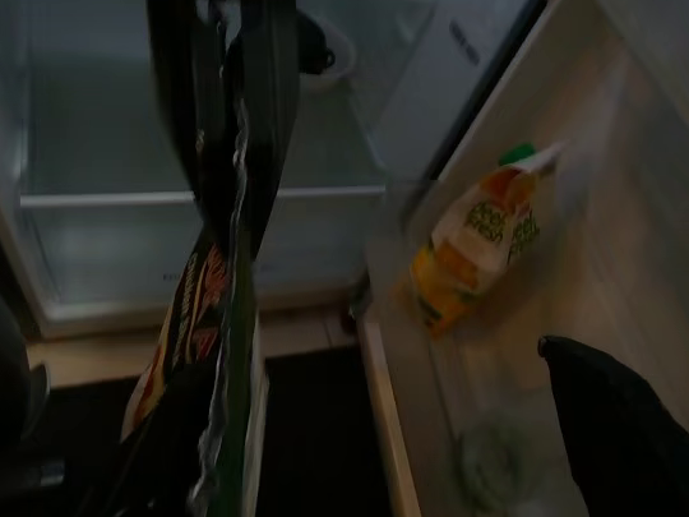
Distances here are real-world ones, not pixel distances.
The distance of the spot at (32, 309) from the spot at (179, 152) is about 0.697 m.
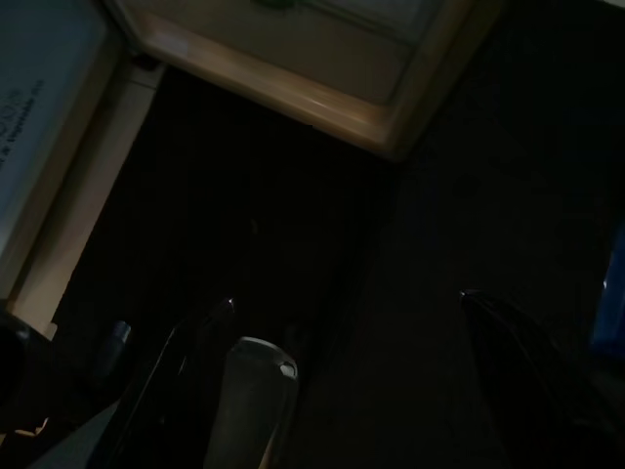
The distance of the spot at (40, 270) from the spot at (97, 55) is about 0.385 m.
